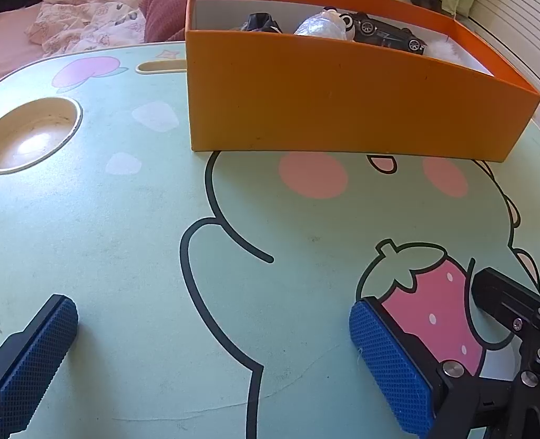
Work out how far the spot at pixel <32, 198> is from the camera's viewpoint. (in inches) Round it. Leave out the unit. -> 5
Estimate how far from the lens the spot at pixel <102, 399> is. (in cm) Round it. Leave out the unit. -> 9
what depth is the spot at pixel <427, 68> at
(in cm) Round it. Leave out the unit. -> 14
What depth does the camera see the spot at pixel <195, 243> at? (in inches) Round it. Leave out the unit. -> 5
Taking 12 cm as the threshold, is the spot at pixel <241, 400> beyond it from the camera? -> No.
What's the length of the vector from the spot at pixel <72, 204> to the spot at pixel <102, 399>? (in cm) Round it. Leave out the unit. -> 10
